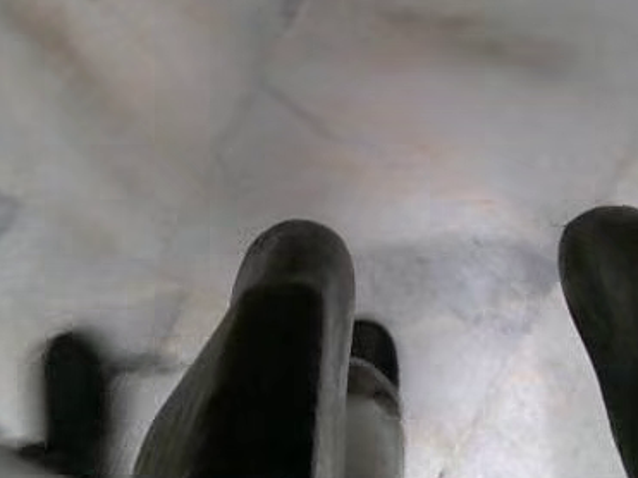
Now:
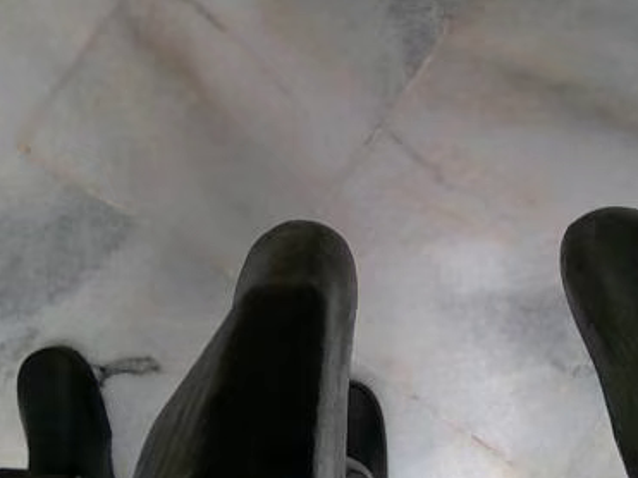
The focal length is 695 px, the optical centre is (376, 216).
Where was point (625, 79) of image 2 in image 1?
[512, 10]
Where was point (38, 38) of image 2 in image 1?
out of view
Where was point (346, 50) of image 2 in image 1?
[219, 7]
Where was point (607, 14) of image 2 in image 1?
out of view
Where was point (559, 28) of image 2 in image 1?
out of view
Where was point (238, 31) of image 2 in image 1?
out of view
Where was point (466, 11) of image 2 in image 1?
out of view
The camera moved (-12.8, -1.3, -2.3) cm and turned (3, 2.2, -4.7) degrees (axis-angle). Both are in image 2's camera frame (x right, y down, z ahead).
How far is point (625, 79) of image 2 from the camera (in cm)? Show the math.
Match in image 1: (512, 10)
Lens distortion: small
Without the rotation = (512, 10) rotated by (-3, -2.2, 4.7) degrees = (497, 61)
Parallax in x = 497 - 625 = -128 px
Pixels from centre = 497 - 376 = 121 px
Depth = (focal length · move right - pixels from centre · move ahead) / parallax = (695 · (-12.8) - 121 · (-2.3)) / (-128) = (-8896 - (-278.3)) / (-128) = -8617.7 / (-128) = 67.3 cm
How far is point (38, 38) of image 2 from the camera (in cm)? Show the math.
Match in image 1: out of view, so can't triangulate
Depth by eye ≈ 68.2 cm
